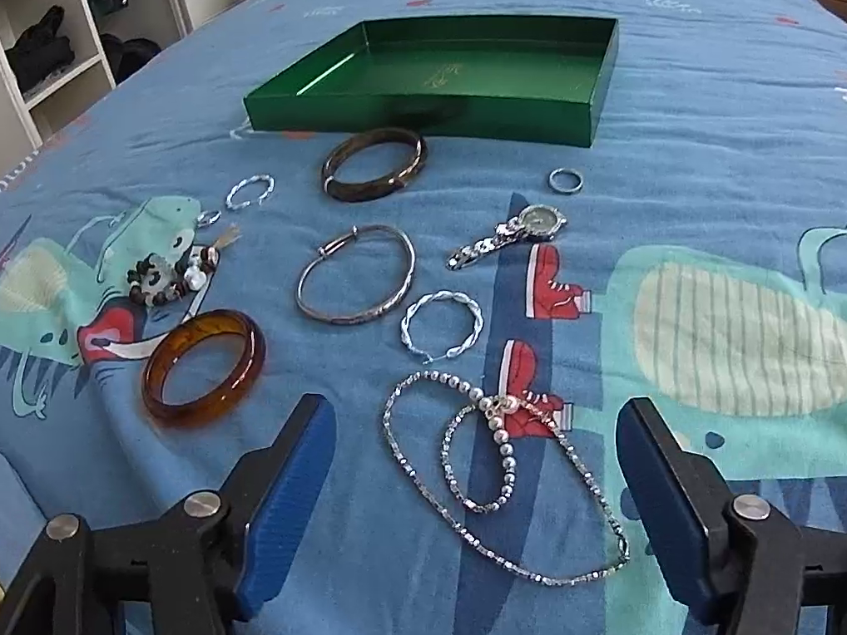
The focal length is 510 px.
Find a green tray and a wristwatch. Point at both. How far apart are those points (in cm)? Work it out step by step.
Green tray: pixel (512, 78), depth ~ 43.6 cm
Wristwatch: pixel (539, 221), depth ~ 28.5 cm
Gap across the image ~ 14.4 cm
Depth gap = 43.6 - 28.5 = 15.1 cm
Straight-line distance = sqrt(gap across the image**2 + depth gap**2) = sqrt(14.4**2 + 15.1**2) = 20.9 cm
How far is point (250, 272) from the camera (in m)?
0.298
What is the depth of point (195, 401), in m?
0.221
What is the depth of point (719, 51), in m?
0.485
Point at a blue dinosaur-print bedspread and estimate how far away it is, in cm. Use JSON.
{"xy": [844, 299], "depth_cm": 22.1}
